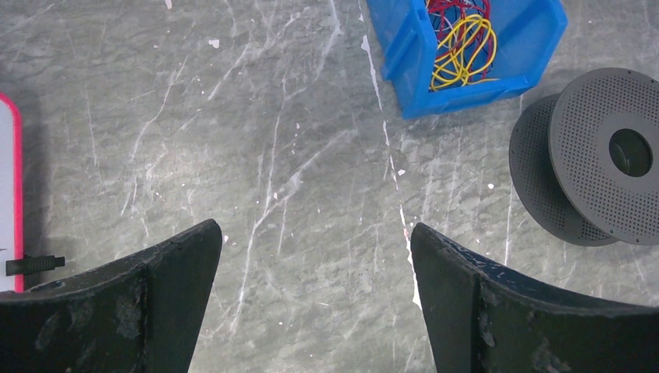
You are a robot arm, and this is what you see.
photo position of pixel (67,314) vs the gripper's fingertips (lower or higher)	Lower.
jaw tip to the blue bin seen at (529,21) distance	0.33 metres.
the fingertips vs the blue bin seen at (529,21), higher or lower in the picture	Lower.
